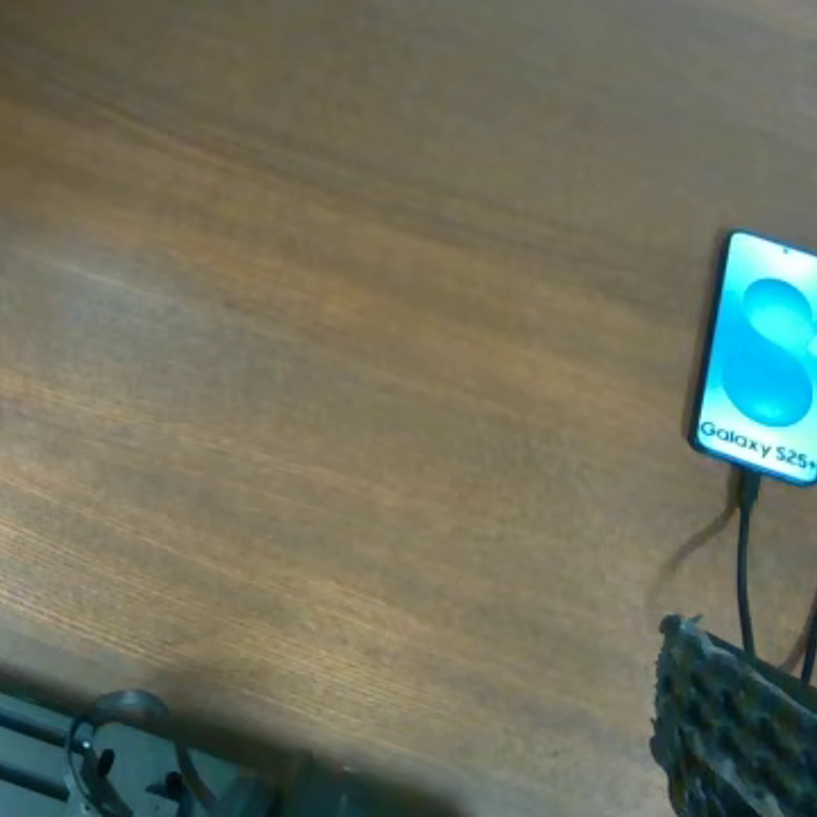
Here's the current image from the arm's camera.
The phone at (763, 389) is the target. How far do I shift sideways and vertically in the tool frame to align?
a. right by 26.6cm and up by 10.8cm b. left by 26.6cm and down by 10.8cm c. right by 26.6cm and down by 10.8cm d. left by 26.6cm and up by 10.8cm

c. right by 26.6cm and down by 10.8cm

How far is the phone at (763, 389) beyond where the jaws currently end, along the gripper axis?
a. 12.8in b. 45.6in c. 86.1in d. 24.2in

a. 12.8in

